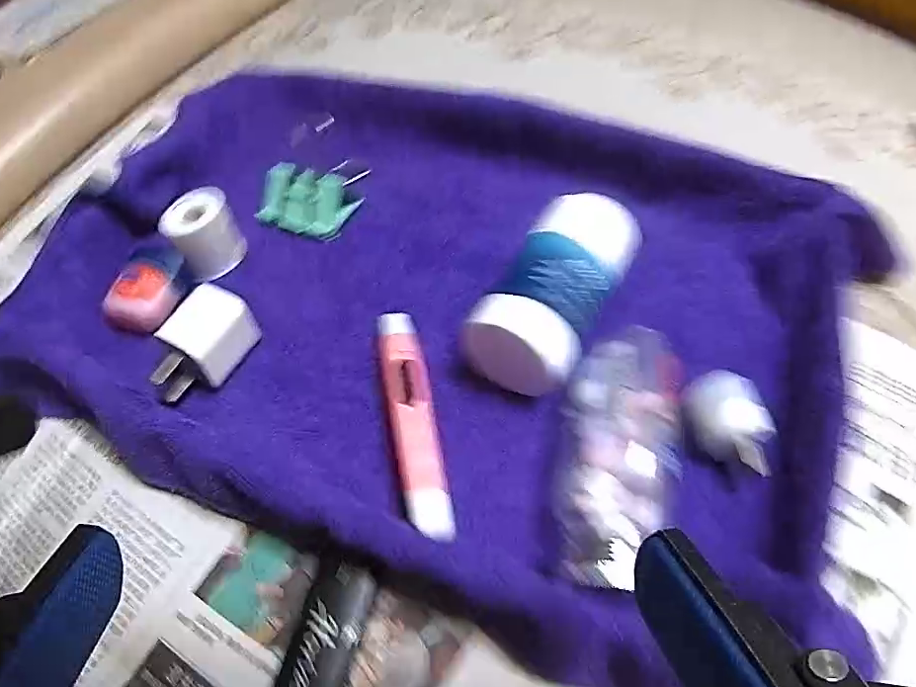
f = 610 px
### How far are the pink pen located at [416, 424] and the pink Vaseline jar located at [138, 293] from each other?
approx. 0.139 m

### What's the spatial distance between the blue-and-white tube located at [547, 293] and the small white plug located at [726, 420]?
approx. 0.074 m

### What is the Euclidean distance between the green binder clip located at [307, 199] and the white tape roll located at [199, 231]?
approx. 0.054 m

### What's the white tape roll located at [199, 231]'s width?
approx. 0.030 m

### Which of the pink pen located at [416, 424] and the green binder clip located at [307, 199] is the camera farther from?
the green binder clip

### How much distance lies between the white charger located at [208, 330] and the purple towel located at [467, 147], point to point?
approx. 0.159 m

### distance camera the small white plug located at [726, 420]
approx. 0.174 m

